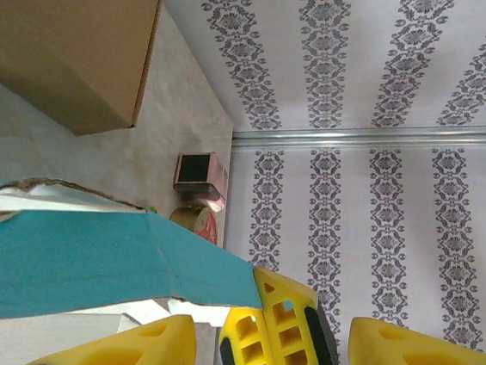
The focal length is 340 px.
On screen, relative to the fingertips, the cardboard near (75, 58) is higher.
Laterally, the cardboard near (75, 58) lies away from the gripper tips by 12 cm left.
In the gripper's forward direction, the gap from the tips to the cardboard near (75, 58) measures 16 cm.
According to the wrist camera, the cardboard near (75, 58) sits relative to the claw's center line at 6 cm up.
